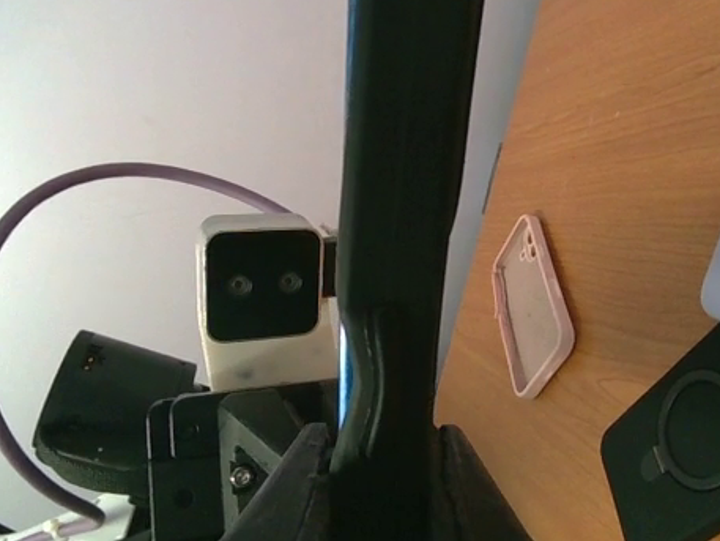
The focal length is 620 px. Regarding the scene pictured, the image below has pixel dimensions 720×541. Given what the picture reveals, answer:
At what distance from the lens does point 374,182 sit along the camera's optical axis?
0.215 ft

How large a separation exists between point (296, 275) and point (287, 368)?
0.035 meters

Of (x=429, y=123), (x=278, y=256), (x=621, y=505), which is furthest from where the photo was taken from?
(x=621, y=505)

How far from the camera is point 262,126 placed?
689 millimetres

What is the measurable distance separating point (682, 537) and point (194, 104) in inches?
23.47

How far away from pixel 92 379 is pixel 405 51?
0.833 ft

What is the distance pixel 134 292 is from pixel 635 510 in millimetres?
547

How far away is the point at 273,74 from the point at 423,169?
26.07 inches

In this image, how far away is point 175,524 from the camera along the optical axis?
0.713ft

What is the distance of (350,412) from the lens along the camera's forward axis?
0.242 ft

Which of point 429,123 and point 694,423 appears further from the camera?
point 694,423

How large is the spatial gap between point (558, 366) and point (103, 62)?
55.2cm

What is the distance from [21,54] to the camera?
2.090ft

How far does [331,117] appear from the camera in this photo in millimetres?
700

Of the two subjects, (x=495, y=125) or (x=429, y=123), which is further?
(x=495, y=125)

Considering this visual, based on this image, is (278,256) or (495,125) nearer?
(278,256)

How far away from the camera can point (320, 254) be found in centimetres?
22.4

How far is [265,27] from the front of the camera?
0.677 m

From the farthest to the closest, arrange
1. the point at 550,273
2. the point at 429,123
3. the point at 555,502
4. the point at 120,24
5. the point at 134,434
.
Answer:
the point at 120,24 > the point at 550,273 > the point at 555,502 > the point at 134,434 > the point at 429,123

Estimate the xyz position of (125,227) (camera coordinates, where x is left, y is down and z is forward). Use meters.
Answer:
(0.256, -0.047, 0.677)

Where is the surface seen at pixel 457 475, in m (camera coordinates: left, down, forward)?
(-0.012, 0.025, 0.075)

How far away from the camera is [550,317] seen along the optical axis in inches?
18.11

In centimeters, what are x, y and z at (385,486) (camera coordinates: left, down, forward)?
(-0.3, 2.5, 7.4)
